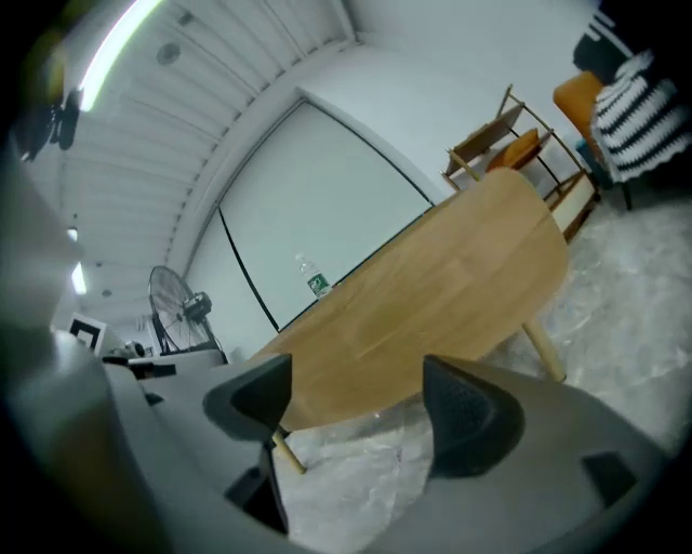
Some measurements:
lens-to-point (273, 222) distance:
1.52 m
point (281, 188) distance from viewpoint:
1.47 m
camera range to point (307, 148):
1.37 m
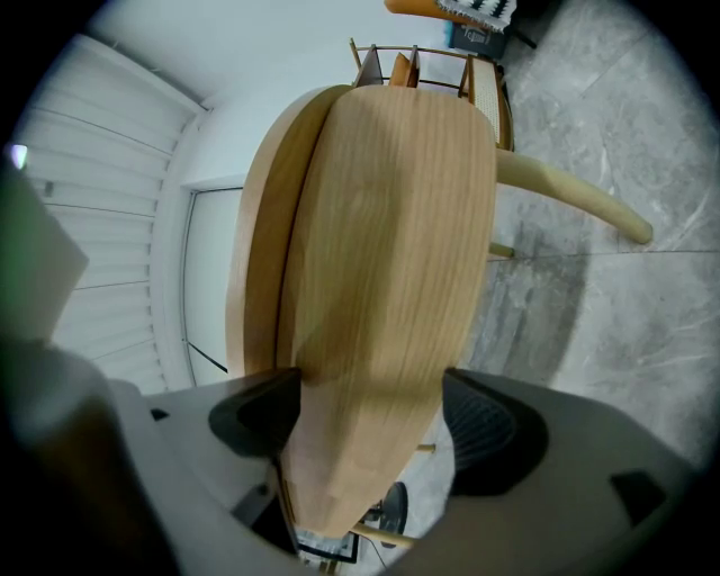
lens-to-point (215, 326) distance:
1.36 m
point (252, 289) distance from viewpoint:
0.08 m
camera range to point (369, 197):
0.07 m
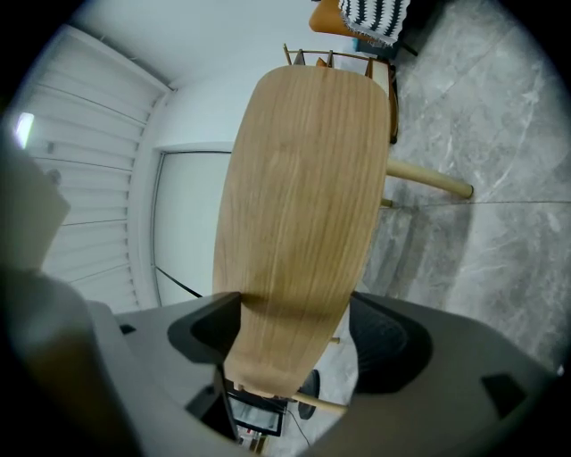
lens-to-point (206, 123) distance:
1.06 m
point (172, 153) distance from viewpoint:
1.41 m
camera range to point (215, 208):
1.34 m
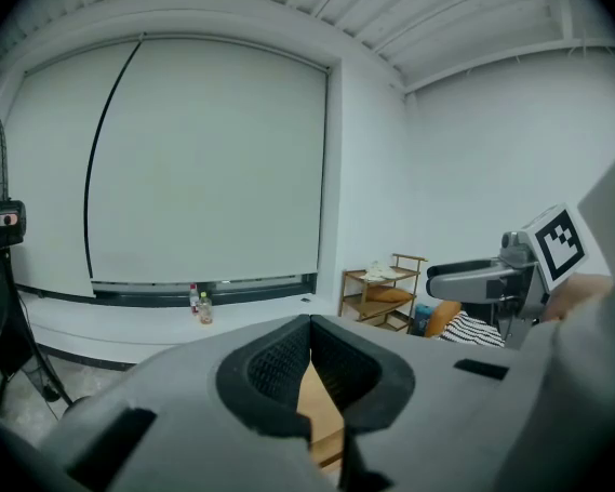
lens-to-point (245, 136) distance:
0.98 m
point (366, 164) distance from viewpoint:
1.24 m
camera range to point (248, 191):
1.07 m
